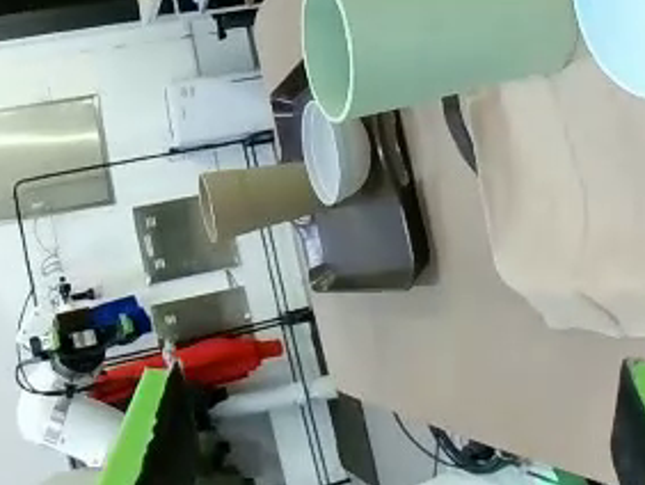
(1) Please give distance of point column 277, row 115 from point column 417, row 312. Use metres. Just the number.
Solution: 0.418
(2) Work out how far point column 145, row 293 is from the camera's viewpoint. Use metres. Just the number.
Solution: 4.764
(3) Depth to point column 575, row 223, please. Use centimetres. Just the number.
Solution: 52.9
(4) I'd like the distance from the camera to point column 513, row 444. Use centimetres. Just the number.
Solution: 72.0
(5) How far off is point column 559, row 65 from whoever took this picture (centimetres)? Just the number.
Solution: 49.8
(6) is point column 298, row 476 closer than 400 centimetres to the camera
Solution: no
